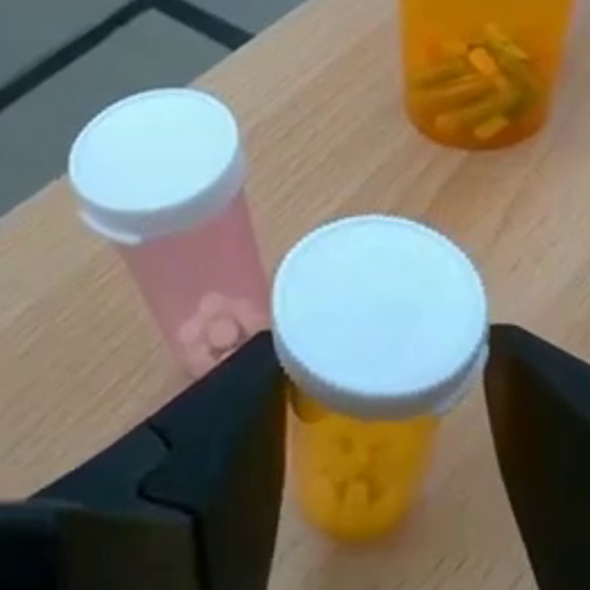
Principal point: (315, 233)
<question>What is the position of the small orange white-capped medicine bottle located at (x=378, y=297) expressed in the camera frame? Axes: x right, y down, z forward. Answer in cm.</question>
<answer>(0.8, 0.8, 9.1)</answer>
